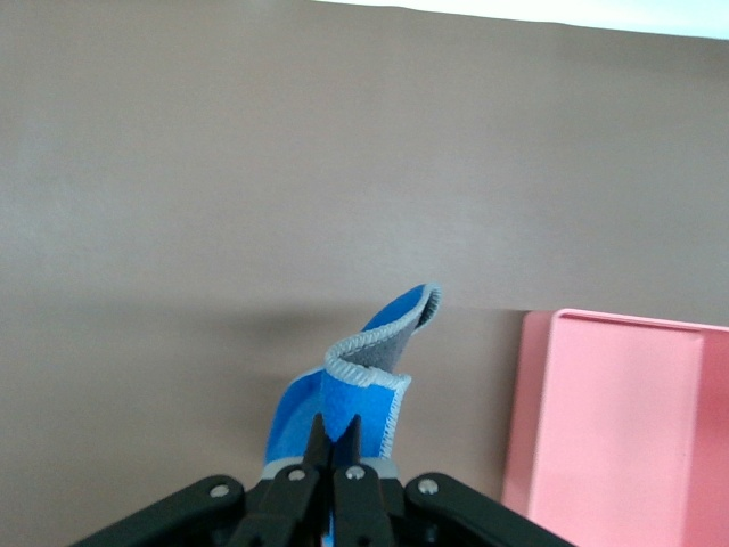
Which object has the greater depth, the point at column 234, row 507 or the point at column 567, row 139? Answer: The point at column 567, row 139.
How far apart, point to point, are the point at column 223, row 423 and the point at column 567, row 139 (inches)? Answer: 21.3 inches.
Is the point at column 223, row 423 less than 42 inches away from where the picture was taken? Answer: Yep.
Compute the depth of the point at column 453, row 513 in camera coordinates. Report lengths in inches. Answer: 3.9 inches.
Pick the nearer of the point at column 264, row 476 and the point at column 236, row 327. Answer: The point at column 264, row 476.
